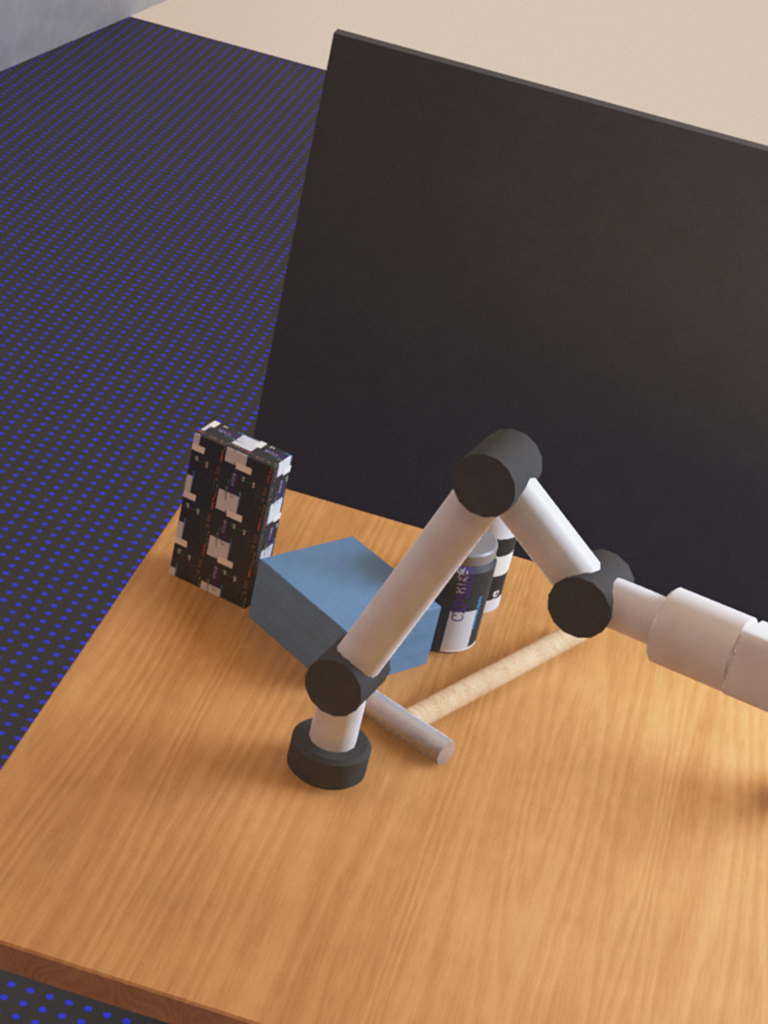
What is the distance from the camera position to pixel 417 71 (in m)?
2.576

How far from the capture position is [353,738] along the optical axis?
203.1 cm

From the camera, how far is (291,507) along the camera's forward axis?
2.479 m

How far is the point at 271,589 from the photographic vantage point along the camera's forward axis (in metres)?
2.223

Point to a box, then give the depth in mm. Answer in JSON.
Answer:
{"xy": [229, 512], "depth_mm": 2237}

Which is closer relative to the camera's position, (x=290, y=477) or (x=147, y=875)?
(x=147, y=875)

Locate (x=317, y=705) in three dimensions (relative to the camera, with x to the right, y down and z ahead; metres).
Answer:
(-0.061, 0.177, 2.000)

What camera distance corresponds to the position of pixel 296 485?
9.381ft

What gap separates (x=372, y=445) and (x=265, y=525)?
0.595 meters

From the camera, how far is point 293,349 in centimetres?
277.3

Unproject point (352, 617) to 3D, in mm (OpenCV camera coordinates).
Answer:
(-31, 105, 2166)

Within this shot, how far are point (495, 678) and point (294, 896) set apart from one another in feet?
1.352

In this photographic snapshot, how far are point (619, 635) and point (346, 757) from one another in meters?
0.472

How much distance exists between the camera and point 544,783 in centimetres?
211.4

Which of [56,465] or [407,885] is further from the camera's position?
[56,465]

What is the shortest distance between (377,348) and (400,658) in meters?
0.635

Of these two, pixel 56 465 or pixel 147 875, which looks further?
pixel 56 465

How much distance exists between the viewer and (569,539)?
73.69 inches
